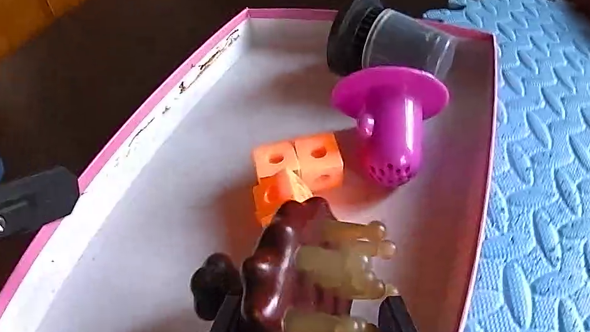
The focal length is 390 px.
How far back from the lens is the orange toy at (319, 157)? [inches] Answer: 7.1 in
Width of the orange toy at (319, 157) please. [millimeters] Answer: 20 mm
